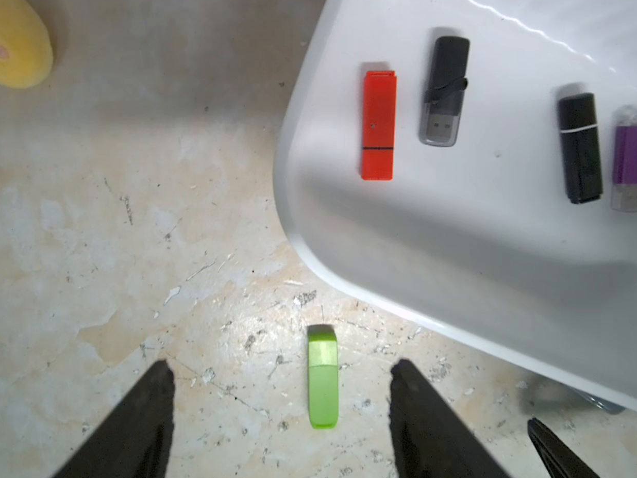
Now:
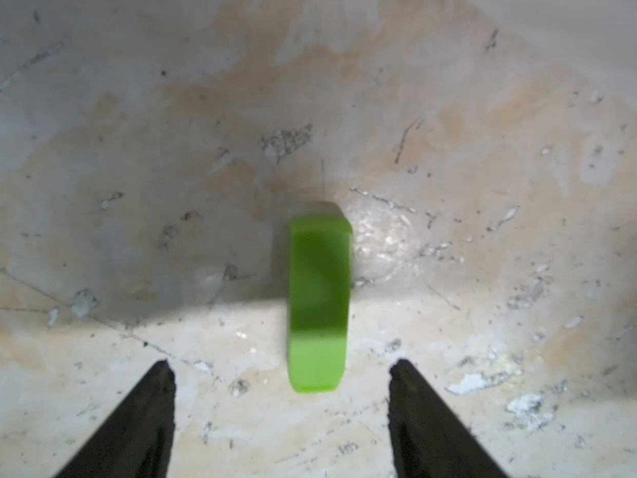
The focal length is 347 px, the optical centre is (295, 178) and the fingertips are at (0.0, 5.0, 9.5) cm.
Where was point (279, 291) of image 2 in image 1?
[303, 370]
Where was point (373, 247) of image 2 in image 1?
[350, 347]
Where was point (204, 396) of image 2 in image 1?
[264, 431]
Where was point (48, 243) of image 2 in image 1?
[196, 345]
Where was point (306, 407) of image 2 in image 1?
[320, 440]
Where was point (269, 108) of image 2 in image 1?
[298, 283]
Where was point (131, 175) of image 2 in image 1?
[236, 314]
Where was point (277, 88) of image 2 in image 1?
[301, 275]
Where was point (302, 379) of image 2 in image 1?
[317, 419]
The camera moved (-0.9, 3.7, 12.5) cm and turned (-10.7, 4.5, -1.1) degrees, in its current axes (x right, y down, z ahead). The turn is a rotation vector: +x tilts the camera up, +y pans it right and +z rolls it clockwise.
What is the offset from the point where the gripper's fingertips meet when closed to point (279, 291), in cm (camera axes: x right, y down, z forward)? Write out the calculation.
Match in image 1: (303, 370)
Lens distortion: small
Without the rotation = (303, 370) rotated by (10.7, -4.5, 1.1) degrees = (273, 293)
Disparity in x = 273 - 279 = -6 px, too small to triangulate
Depth ≈ 11.1 cm
Right of the camera ≈ -0.5 cm
Down from the camera ≈ 3.4 cm
Offset = (right, down, depth) - fingertips = (-0.5, 3.4, 11.1) - (0.0, 5.0, 9.5) = (-0.5, -1.6, 1.6) cm
Is that point where the fingertips would close? no
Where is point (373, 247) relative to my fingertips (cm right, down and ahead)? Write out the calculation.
Match in image 1: (350, 347)
Lens distortion: small
Without the rotation = (350, 347) rotated by (10.7, -4.5, 1.1) degrees = (317, 272)
Disparity in x = 317 - 373 = -56 px
Pixels from centre = 317 - 295 = 22 px
Depth = (focal length · move right - pixels from centre · move ahead) / disparity = (347 · (-0.9) - 22 · 12.5) / (-56) = (-312.3 - 275) / (-56) = -587.3 / (-56) = 10.5 cm
Right of the camera ≈ 2.4 cm
Down from the camera ≈ 1.9 cm
Offset = (right, down, depth) - fingertips = (2.4, 1.9, 10.5) - (0.0, 5.0, 9.5) = (2.4, -3.1, 1.0) cm
Is that point where the fingertips would close? no
